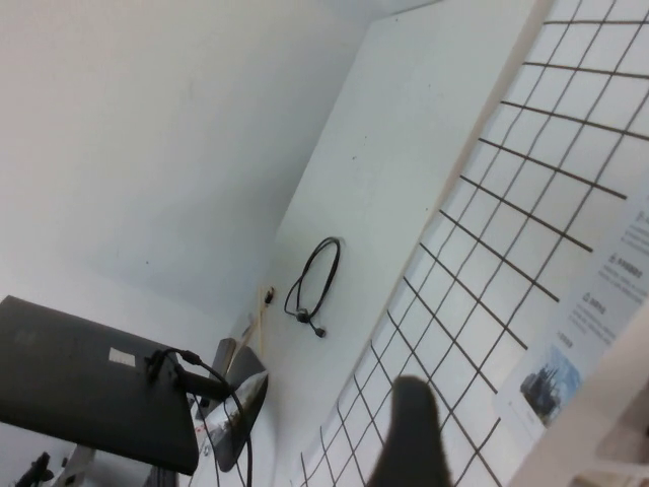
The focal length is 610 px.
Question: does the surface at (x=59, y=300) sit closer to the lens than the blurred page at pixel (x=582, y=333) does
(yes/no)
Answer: no

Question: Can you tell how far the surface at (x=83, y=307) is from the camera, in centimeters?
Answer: 134 cm.

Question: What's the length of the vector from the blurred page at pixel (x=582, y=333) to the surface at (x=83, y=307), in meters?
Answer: Best guess: 1.16 m.

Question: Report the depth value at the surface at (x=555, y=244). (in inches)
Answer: The surface at (x=555, y=244) sits about 18 in away.

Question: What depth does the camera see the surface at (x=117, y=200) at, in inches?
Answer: I'd say 49 in.

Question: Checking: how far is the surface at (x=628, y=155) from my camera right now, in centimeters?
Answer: 42 cm.

